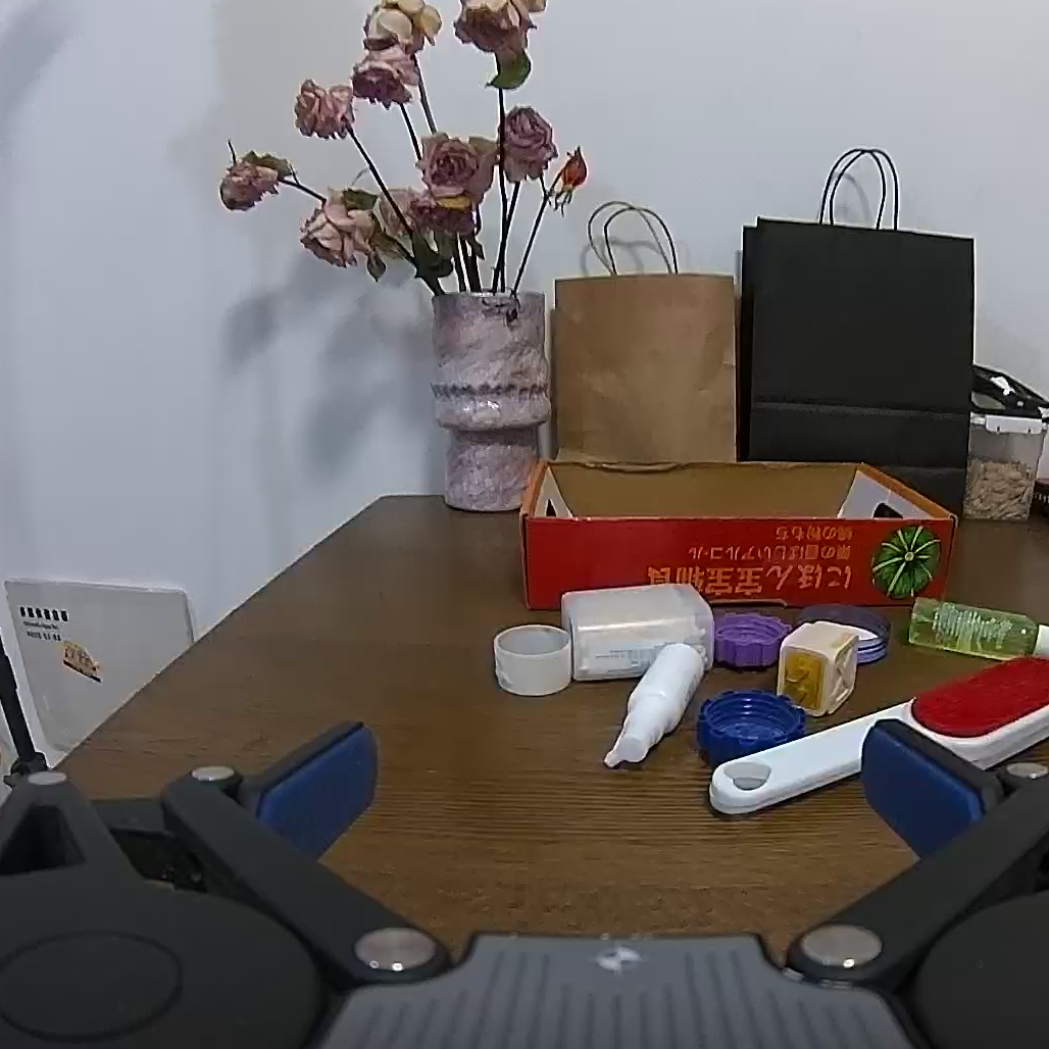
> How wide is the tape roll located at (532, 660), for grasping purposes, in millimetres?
44mm
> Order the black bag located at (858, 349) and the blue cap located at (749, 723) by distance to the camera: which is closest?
The blue cap
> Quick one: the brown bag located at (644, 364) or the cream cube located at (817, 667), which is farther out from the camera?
The brown bag
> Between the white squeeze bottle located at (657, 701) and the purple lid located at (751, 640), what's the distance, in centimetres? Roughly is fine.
11cm
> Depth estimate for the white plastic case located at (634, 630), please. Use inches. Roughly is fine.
17in
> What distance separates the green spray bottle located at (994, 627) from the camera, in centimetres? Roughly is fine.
45cm
